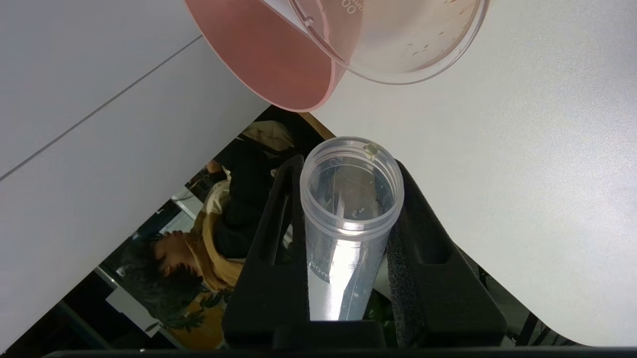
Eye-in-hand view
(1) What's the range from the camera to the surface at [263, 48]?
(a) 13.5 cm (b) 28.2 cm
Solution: b
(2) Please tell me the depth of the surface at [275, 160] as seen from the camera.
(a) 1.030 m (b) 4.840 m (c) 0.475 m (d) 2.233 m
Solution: a
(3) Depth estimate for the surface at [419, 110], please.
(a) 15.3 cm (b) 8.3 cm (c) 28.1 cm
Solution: c
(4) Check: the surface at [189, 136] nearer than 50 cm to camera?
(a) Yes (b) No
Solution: b
